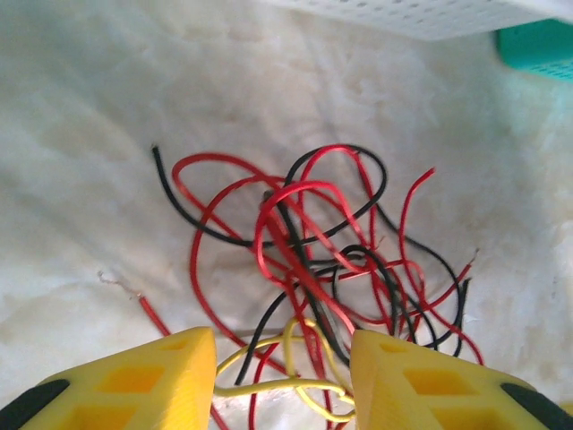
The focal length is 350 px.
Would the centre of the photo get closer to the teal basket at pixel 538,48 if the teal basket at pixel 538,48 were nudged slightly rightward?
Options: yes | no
no
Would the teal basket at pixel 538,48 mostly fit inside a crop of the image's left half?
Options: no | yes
no
